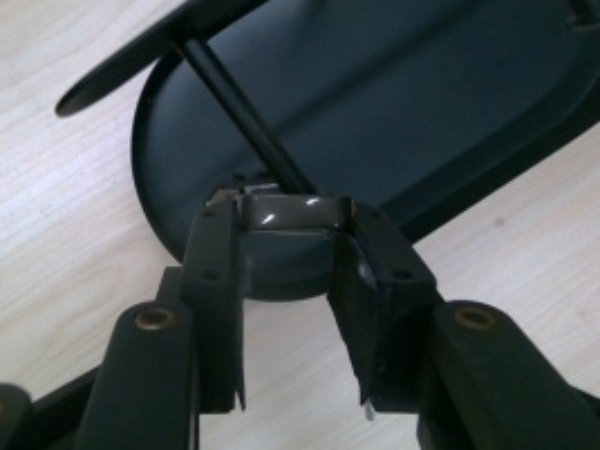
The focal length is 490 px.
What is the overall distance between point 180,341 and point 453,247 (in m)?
0.257

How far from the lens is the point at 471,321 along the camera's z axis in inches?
2.97

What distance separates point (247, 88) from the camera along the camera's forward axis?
0.846ft

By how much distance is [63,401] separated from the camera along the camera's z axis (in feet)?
0.206

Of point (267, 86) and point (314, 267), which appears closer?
point (267, 86)

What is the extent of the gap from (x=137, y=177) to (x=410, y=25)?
169mm

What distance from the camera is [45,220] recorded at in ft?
0.811

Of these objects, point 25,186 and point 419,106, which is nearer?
point 25,186

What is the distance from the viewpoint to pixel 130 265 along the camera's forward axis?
261 mm

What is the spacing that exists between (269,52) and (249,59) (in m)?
0.011

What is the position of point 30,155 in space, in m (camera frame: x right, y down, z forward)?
(-0.142, -0.037, 0.240)

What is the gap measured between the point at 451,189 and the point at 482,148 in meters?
0.029

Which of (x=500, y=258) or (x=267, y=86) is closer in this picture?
(x=267, y=86)

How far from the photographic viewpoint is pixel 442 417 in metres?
0.073

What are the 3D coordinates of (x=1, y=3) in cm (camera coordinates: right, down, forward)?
(-15.1, -11.2, 22.6)

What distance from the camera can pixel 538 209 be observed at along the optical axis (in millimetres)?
307

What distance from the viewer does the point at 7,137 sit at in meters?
0.236

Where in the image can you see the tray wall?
(294,213)
